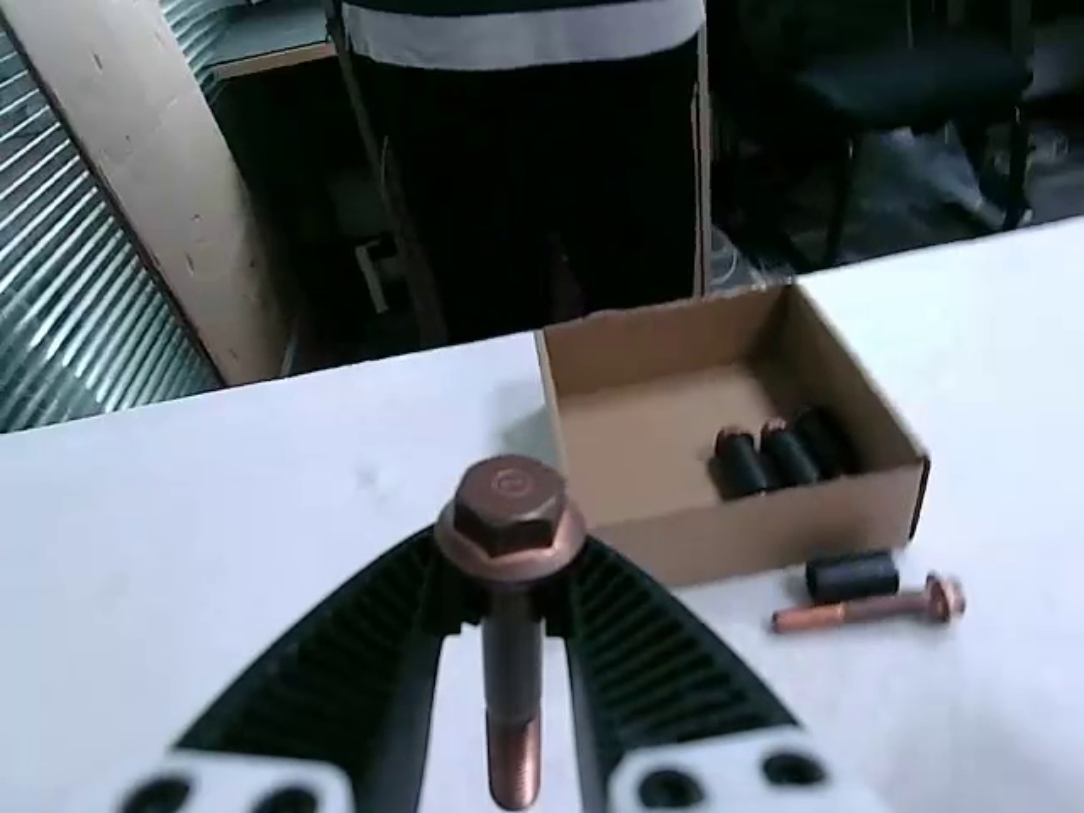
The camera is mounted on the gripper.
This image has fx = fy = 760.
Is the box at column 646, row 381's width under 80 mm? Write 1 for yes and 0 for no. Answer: 0
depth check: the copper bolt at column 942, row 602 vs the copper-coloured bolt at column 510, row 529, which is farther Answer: Of the two, the copper bolt at column 942, row 602 and the copper-coloured bolt at column 510, row 529, the farther is the copper bolt.
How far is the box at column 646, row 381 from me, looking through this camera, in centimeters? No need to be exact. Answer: The z-distance from the camera to the box at column 646, row 381 is 47 cm.
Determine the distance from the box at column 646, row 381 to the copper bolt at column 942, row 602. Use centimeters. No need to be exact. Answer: Measured point to point, the box at column 646, row 381 and the copper bolt at column 942, row 602 are 21 cm apart.
